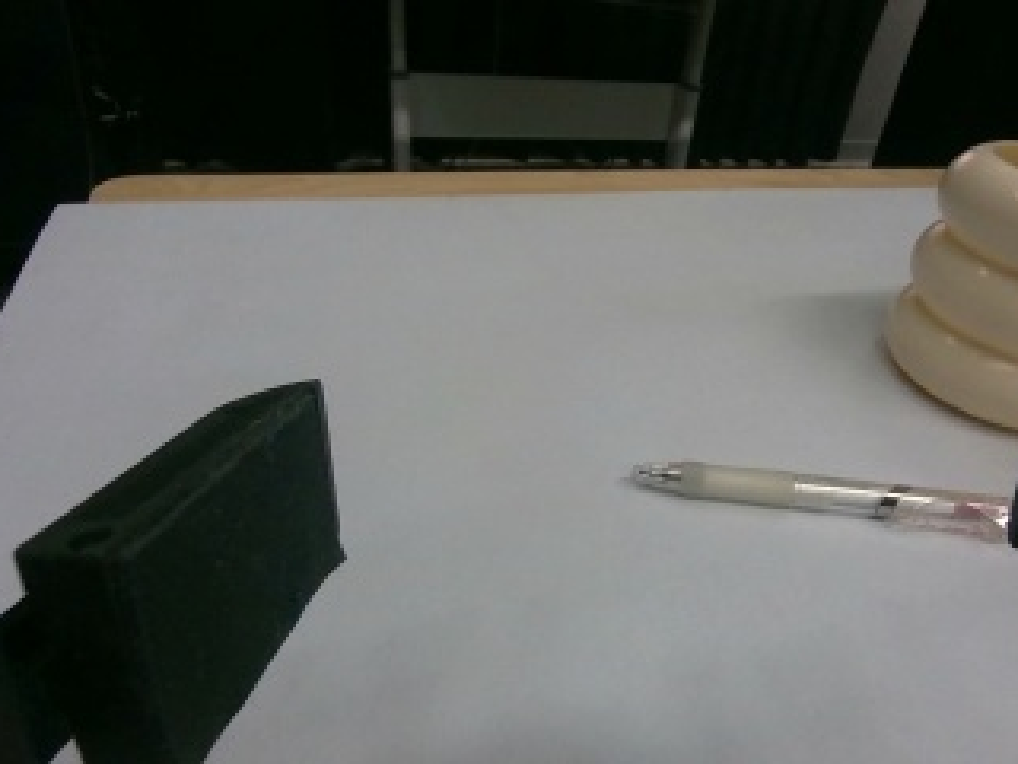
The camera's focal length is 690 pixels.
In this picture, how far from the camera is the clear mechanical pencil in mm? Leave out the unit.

236

